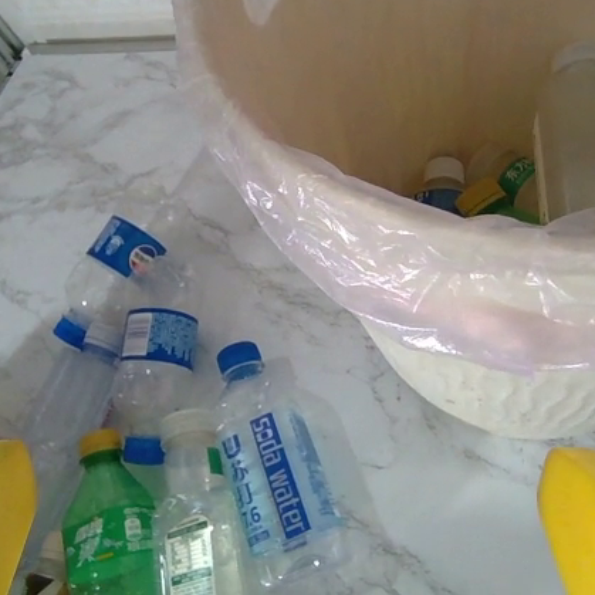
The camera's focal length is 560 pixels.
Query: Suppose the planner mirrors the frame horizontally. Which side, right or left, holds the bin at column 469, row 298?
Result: left
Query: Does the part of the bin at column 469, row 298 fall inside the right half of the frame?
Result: yes
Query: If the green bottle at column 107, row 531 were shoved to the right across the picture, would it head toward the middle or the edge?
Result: the middle
